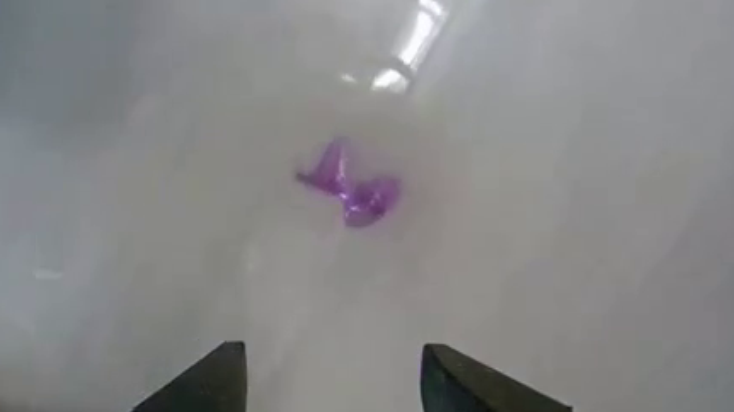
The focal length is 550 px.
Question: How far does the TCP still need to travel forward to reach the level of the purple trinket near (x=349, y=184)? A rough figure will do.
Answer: Roughly 111 mm.

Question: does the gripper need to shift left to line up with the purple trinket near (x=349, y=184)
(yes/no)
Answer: No.

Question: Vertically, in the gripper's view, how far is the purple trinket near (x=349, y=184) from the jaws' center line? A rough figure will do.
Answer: Up 15 mm.

